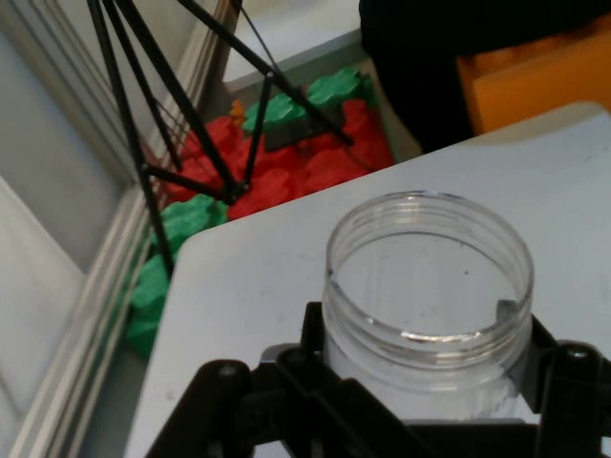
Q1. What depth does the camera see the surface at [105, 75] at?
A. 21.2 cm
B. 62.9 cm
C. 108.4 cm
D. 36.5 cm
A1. C. 108.4 cm

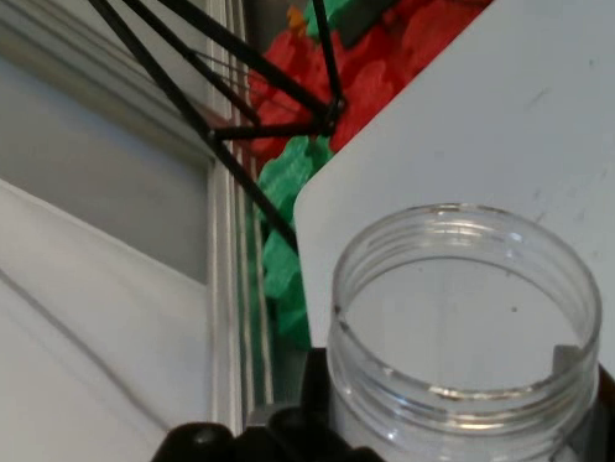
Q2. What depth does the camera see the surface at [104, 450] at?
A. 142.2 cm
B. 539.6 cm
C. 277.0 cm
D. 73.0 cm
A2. D. 73.0 cm

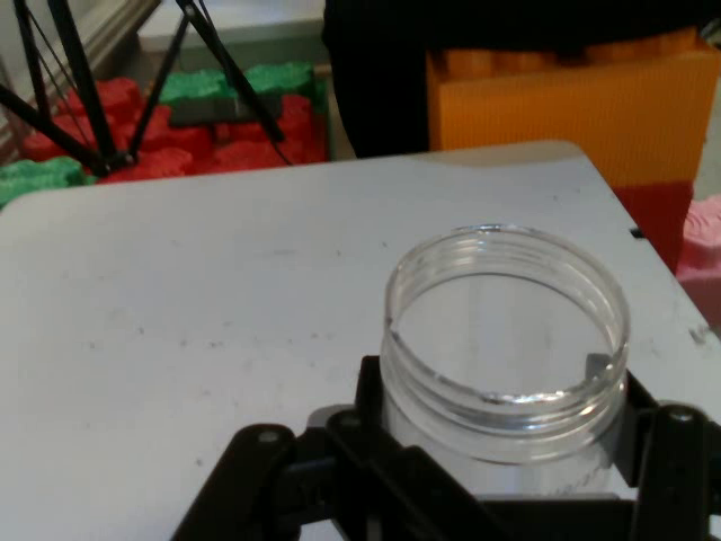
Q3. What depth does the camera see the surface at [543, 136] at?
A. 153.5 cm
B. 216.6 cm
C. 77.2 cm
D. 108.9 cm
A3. C. 77.2 cm

